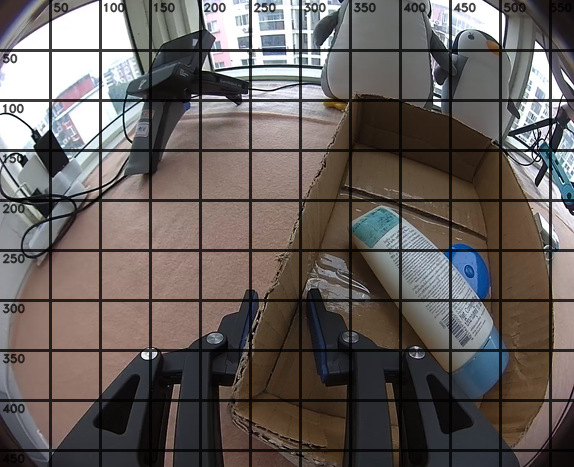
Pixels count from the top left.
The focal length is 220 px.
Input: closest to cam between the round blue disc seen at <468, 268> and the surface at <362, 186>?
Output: round blue disc seen at <468, 268>
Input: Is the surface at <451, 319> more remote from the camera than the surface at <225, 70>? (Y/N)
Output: N
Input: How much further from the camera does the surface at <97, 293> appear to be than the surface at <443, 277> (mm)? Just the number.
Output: 44
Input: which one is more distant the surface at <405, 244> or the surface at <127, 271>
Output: surface at <127, 271>
